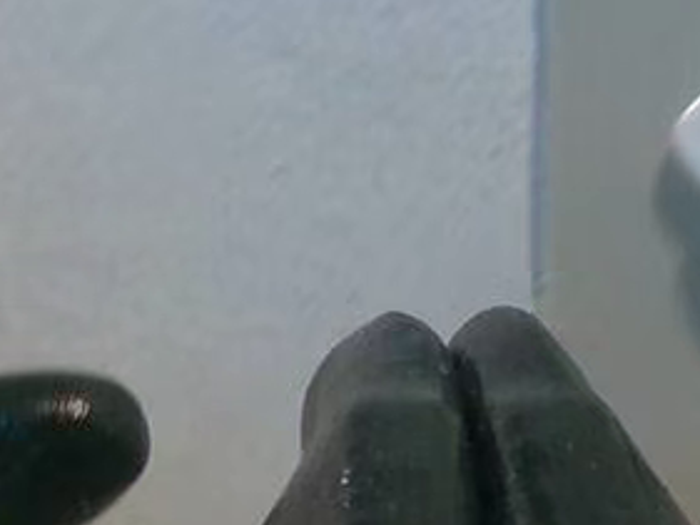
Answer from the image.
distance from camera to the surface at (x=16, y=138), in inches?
It's 11 in away.

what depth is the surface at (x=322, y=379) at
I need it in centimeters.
9 cm or so.

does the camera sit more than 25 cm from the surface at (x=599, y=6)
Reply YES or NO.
NO

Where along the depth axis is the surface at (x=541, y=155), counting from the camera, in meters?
I'd estimate 0.17 m.

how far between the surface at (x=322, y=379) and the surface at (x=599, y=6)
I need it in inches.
4 in or so.

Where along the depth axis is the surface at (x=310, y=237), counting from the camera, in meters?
The surface at (x=310, y=237) sits about 0.21 m away.

